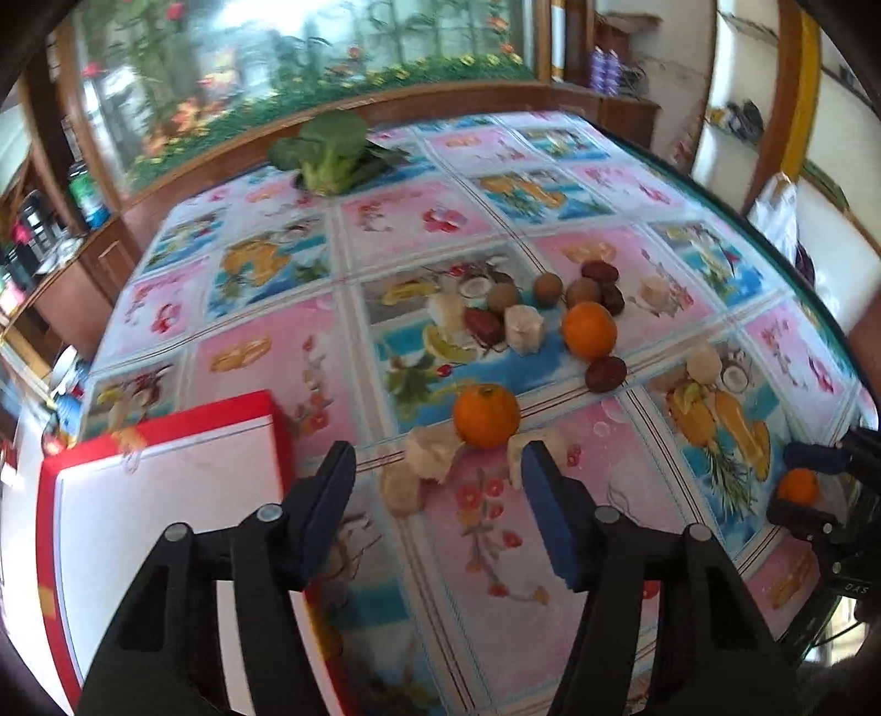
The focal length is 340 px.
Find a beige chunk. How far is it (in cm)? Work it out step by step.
Pixel: (433, 451)
Edge pixels: (407, 434), (454, 461)
Span in the image = √((454 − 407)² + (461 − 434)²) = 54 px
Physical span ≈ 2.3 cm
Depth = focal length × physical span / span in the image = 340 × 2.3 / 54 = 14.5 cm
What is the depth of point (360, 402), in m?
0.18
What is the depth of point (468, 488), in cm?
15.1
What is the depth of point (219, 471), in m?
0.15
